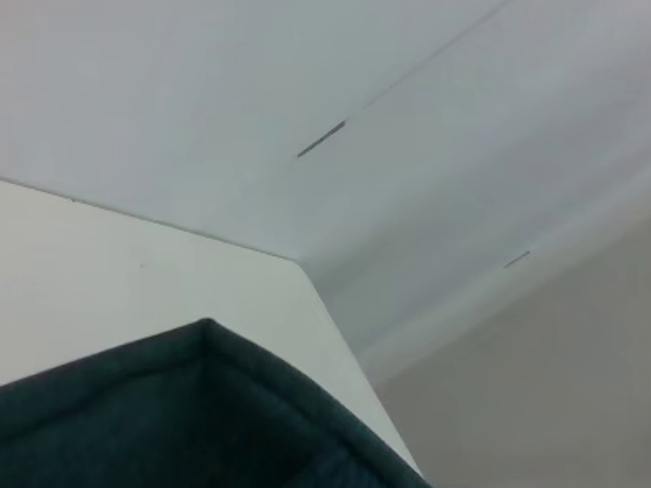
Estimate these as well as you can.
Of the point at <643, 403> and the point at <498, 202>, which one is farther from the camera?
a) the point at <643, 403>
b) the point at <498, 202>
a
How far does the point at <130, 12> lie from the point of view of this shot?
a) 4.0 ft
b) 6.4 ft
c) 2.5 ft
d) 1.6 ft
d
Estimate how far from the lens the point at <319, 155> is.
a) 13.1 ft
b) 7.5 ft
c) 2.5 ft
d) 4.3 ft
c
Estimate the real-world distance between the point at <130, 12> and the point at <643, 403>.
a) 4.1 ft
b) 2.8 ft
a
